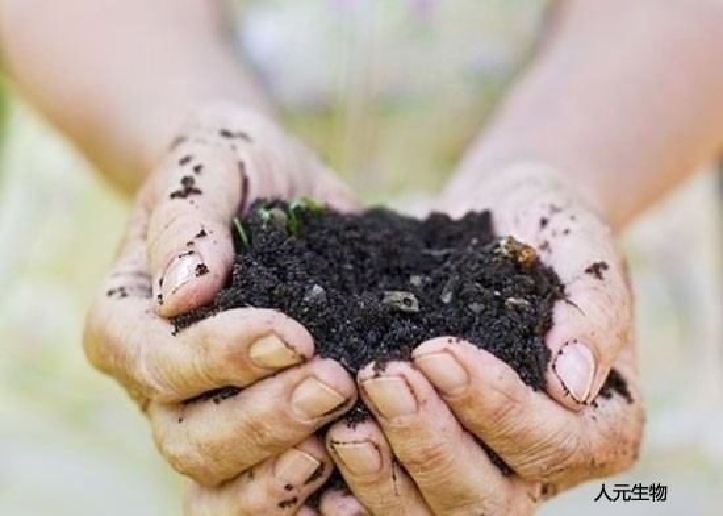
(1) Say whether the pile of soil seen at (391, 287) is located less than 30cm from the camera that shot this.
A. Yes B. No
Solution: B. No
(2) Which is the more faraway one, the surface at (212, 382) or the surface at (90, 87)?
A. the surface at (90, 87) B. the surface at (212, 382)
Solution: A. the surface at (90, 87)
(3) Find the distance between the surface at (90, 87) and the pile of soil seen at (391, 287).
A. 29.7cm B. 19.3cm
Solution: B. 19.3cm
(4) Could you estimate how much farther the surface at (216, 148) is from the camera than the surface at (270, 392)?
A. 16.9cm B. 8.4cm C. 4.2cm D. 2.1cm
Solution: B. 8.4cm
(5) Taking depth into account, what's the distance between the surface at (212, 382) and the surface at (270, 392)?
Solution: 1.9cm.
